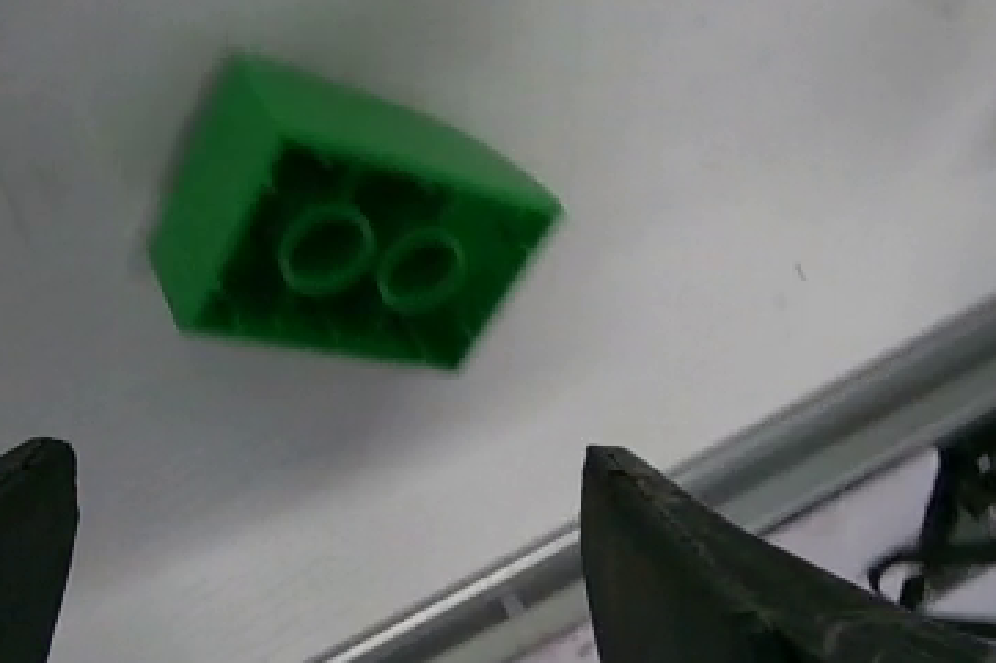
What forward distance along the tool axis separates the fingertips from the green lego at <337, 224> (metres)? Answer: about 0.022 m
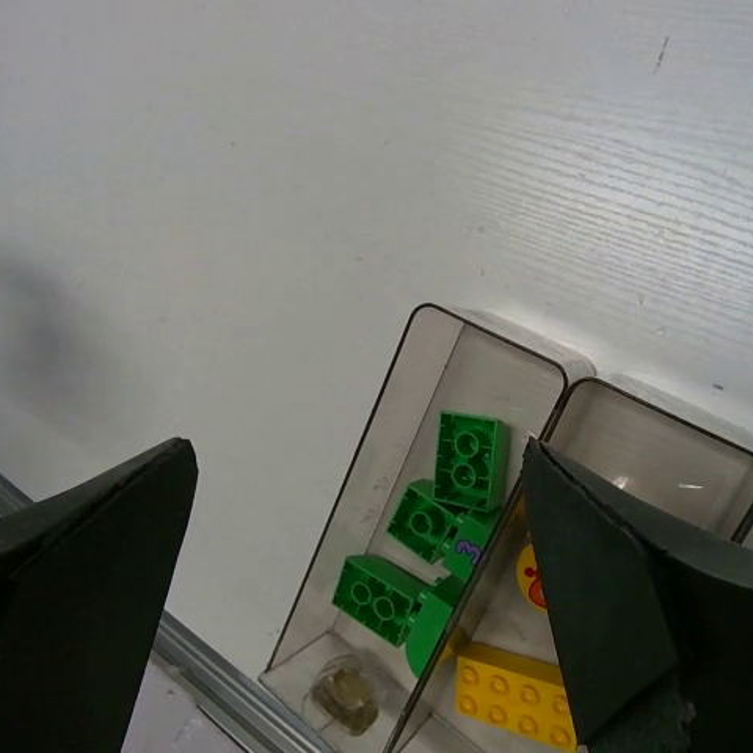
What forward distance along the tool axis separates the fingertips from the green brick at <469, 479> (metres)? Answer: about 0.082 m
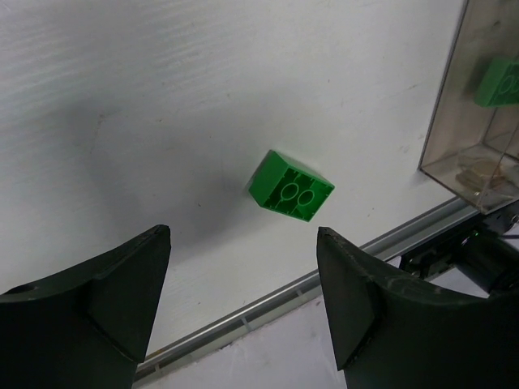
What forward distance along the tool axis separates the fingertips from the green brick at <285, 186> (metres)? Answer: about 0.049 m
